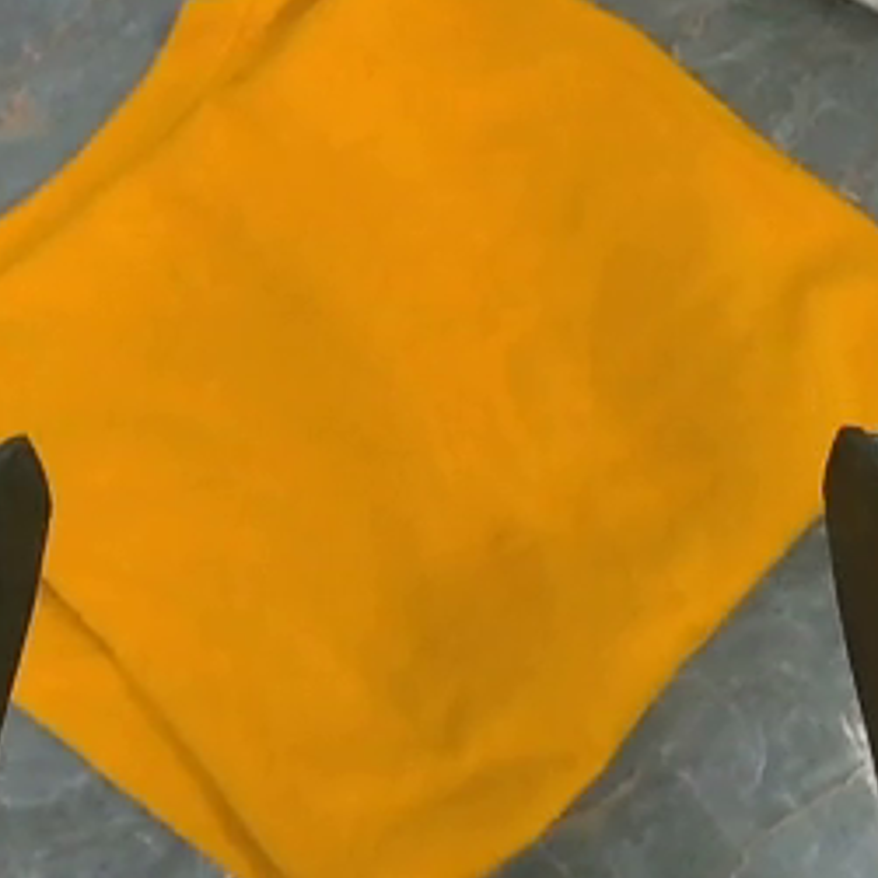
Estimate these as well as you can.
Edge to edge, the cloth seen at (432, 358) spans 0.230m.
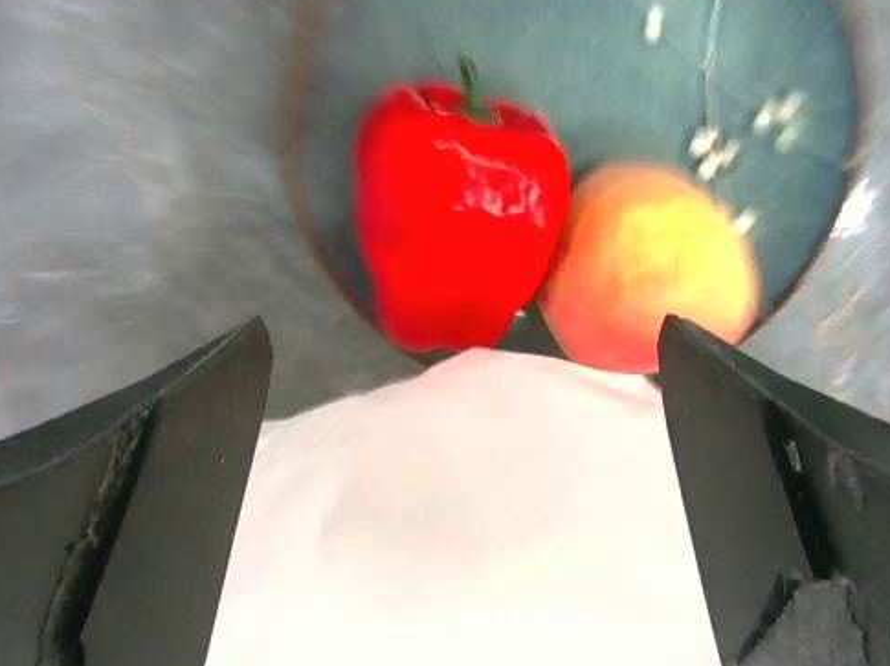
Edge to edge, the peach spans 0.073m.
